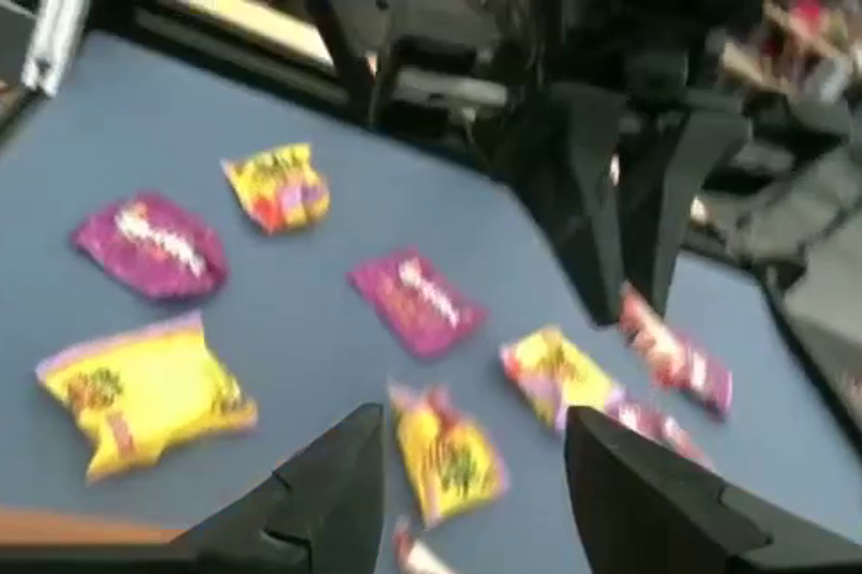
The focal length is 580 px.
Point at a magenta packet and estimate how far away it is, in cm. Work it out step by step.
Position in the image: (151, 242)
Endpoints: (98, 213), (218, 284)
Size in the image = √((218 - 98)² + (284 - 213)²) = 139 px
Physical size ≈ 8.0 cm
Depth = focal length · physical size / size in the image = 580 · 8.0 / 139 = 33.4 cm
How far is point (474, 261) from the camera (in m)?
0.47
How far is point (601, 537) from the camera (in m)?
0.09
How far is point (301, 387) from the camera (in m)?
0.32
